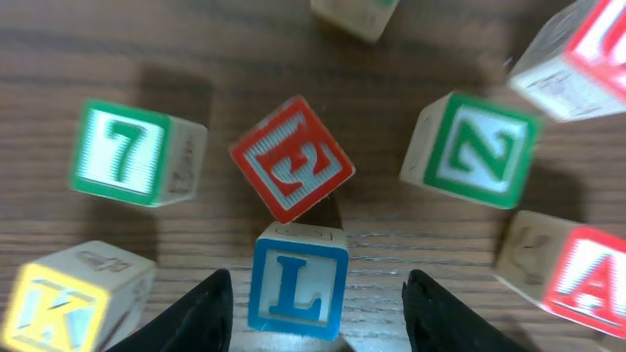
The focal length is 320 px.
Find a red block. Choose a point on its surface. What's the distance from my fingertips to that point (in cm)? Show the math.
Where the fingertips would meet: at (312, 289), depth ~ 9.5 cm
Red block: at (291, 160), depth ~ 9.8 cm
Forward = object depth - fingertip depth = 9.8 - 9.5 = 0.3 cm
Right of the fingertips ~ -0.6 cm
Down from the fingertips ~ -3.9 cm
Straight-line distance = sqrt(forward**2 + right**2 + down**2) = sqrt(0.3**2 + (-0.6)**2 + (-3.9)**2) = 4.0 cm
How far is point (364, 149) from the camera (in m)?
0.128
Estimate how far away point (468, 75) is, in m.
0.126
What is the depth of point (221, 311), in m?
0.085
